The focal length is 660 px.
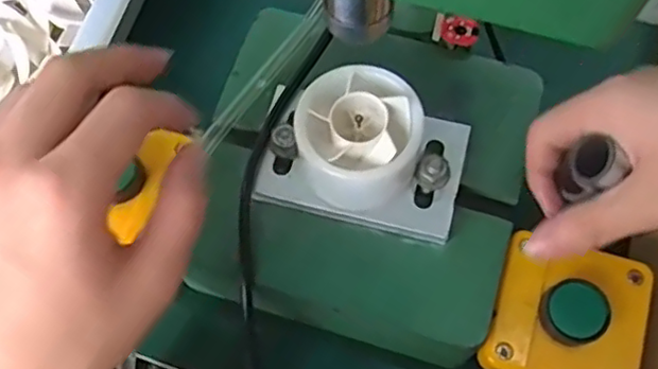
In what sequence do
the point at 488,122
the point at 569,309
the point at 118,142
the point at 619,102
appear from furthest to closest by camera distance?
the point at 488,122
the point at 569,309
the point at 619,102
the point at 118,142

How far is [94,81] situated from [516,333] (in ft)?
0.691

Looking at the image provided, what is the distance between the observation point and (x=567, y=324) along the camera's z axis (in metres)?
0.295

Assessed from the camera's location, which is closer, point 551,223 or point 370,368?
point 551,223

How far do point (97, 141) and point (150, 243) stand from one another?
0.040 meters

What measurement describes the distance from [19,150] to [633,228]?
0.229 m

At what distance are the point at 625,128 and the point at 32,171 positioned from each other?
0.723 ft

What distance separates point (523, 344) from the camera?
0.994ft

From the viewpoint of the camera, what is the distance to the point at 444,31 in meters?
0.351

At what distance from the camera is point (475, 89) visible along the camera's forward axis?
348mm

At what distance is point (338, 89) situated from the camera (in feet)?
0.959

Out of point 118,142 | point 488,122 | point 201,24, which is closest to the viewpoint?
point 118,142

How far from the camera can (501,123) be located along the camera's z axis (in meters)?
0.338

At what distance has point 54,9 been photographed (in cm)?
34.3

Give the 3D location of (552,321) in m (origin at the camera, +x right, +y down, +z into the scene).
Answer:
(0.100, 0.062, 0.298)

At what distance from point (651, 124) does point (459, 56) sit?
124 millimetres

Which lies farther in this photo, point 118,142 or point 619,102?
point 619,102

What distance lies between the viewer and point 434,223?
312 mm

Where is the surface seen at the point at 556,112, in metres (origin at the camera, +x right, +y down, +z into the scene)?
(0.101, -0.032, 0.294)

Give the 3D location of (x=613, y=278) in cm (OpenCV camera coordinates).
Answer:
(13.4, 4.4, 31.2)

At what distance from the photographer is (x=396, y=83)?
0.291 m
